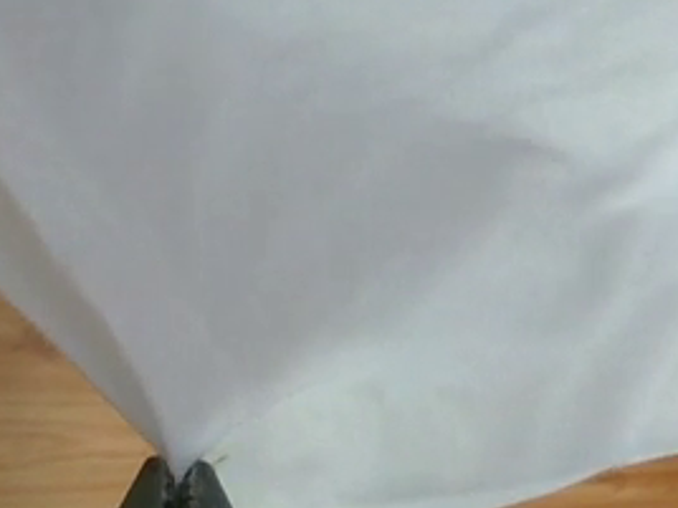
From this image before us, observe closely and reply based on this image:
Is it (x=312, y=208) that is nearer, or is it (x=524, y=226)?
(x=312, y=208)

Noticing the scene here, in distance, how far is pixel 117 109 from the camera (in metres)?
0.26

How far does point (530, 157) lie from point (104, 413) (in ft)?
0.52

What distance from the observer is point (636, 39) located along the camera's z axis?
0.34 metres

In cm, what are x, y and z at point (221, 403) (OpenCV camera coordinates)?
(-3.7, 4.7, 30.8)

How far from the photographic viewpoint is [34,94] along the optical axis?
0.806ft

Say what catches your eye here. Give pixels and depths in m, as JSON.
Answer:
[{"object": "cloth", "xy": [446, 114], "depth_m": 0.311}]

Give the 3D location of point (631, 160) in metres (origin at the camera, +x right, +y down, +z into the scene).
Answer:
(0.097, -0.030, 0.355)

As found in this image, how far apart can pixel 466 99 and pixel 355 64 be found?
0.04 metres

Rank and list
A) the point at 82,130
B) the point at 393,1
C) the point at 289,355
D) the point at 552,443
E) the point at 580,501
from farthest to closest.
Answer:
1. the point at 580,501
2. the point at 552,443
3. the point at 289,355
4. the point at 393,1
5. the point at 82,130

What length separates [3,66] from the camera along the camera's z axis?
0.787 ft

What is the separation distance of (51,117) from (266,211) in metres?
0.07

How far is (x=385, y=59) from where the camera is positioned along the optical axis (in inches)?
11.58

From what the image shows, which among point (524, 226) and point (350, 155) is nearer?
point (350, 155)

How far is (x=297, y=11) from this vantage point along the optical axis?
275 mm

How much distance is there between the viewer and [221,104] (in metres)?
0.27

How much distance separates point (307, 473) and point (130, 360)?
8.7cm

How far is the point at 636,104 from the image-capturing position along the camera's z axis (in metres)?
0.35
